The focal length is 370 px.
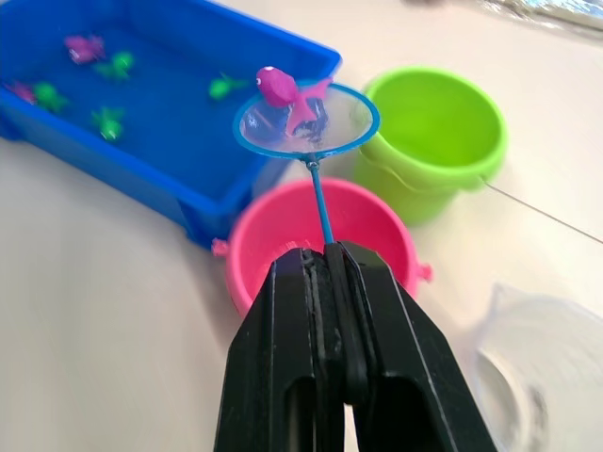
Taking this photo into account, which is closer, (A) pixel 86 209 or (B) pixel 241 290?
(B) pixel 241 290

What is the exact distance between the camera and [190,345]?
273mm

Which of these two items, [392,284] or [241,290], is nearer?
[392,284]

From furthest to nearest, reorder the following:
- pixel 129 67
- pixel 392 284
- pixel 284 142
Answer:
pixel 129 67 → pixel 284 142 → pixel 392 284

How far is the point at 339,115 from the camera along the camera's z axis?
0.201 m

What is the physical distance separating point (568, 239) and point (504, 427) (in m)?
0.193

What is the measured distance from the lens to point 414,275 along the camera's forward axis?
23.2cm

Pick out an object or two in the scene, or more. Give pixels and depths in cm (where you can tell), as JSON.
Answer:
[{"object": "pink fish", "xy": [283, 89], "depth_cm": 20.5}, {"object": "net", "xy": [306, 119]}]

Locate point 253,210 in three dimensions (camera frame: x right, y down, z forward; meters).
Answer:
(-0.030, -0.008, 0.242)

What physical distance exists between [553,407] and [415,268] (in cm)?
14.5

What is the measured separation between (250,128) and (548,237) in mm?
304

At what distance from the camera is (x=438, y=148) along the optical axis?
0.337 metres

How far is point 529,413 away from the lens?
0.253m

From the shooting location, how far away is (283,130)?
198 millimetres

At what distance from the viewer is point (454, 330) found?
28.5 cm

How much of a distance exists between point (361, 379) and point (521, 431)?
0.266 metres

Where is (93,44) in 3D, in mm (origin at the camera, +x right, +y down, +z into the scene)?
(-218, -188, 388)

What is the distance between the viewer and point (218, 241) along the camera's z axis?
27.3cm
